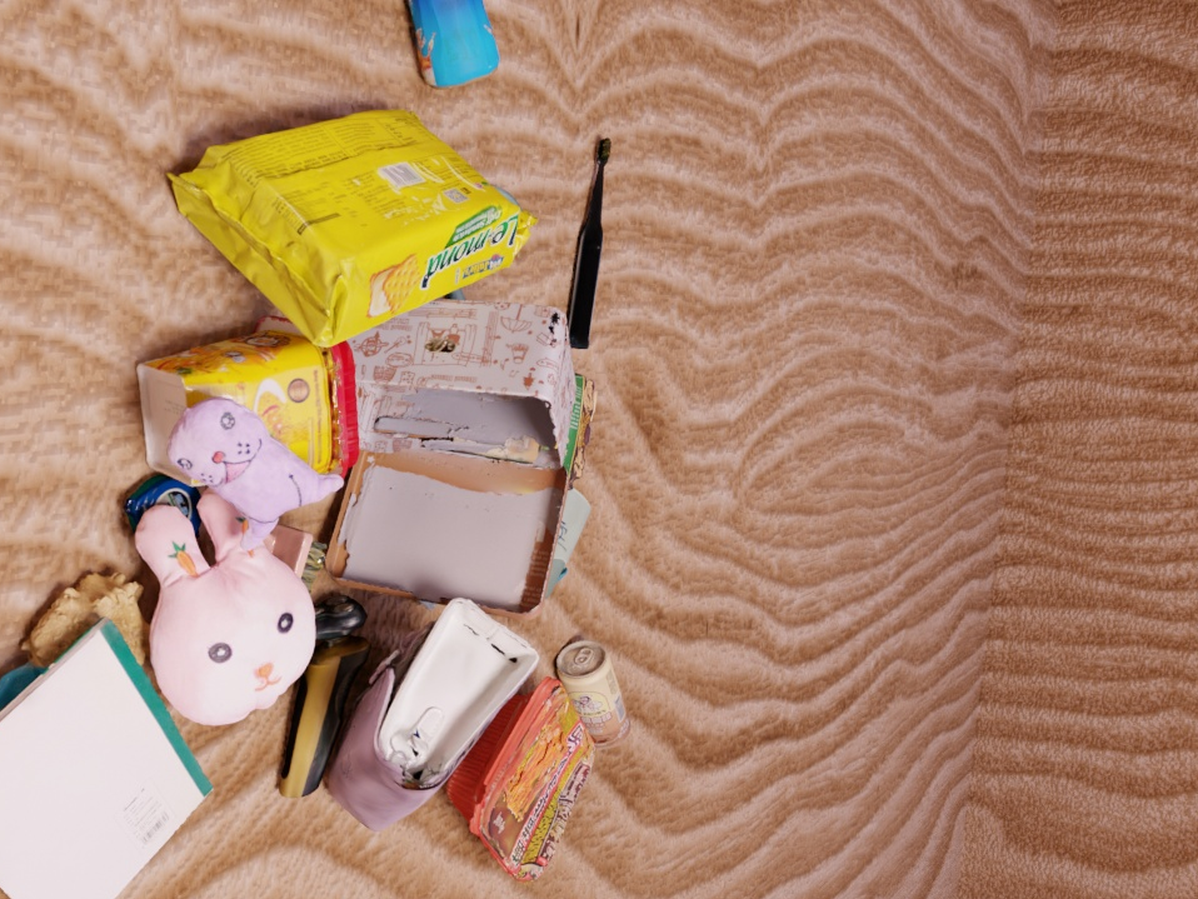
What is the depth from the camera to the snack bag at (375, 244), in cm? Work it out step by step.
Edge pixels: (170, 177), (536, 221)
Real size parallel to the image plane: about 26.4 cm
Apparent size = sqrt((536 - 170)^2 + (221 - 177)^2) = 369 px
Focal length: about 1150 px
Distance = focal length * real size / apparent size = 1150 * 26.4 / 369 = 82.3 cm
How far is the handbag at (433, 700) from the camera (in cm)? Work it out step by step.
Edge pixels: (496, 620), (345, 810)
Real size parallel to the image plane: about 19.2 cm
Apparent size = sqrt((496 - 345)^2 + (810 - 620)^2) = 243 px
Distance = focal length * real size / apparent size = 1150 * 19.2 / 243 = 90.9 cm
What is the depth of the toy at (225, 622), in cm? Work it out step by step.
Edge pixels: (211, 492), (211, 726)
Real size parallel to the image plane: about 16.0 cm
Apparent size = 726 - 492 = 234 px
Distance = focal length * real size / apparent size = 1150 * 16.0 / 234 = 78.6 cm
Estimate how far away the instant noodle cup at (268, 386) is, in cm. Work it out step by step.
Edge pixels: (140, 398), (355, 398)
Real size parallel to the image plane: about 15.0 cm
Apparent size = 355 - 140 = 215 px
Distance = focal length * real size / apparent size = 1150 * 15.0 / 215 = 80.2 cm
